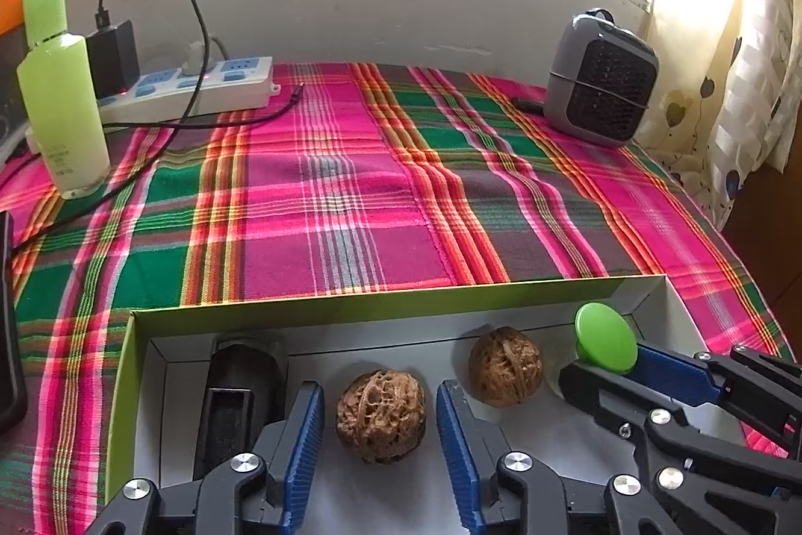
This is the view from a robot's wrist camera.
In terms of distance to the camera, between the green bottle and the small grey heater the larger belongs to the small grey heater.
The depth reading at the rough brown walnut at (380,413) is 10.7 cm.
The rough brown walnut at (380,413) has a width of 2.8 cm.
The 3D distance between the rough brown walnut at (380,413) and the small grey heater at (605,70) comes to 36.2 cm.
